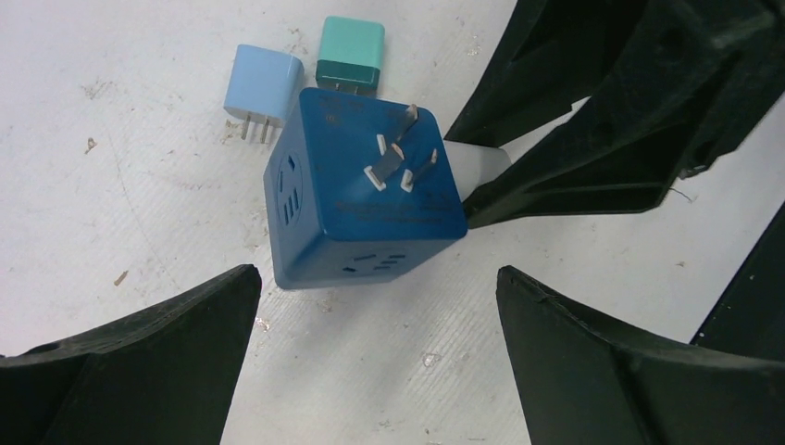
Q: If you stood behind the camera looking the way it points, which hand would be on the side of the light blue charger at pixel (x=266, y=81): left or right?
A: Left
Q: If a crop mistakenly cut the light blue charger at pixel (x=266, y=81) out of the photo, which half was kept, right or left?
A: Right
